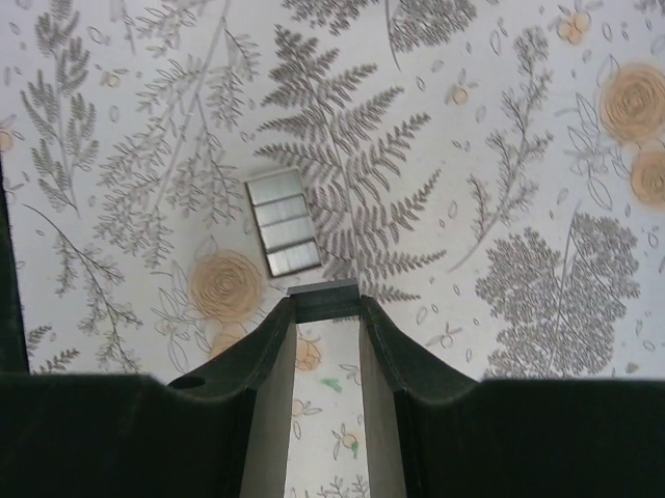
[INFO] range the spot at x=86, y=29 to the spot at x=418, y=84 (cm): 17.1
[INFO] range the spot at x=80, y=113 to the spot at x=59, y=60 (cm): 2.8
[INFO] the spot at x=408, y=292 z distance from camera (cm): 22.3
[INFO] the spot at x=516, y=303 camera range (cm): 22.4
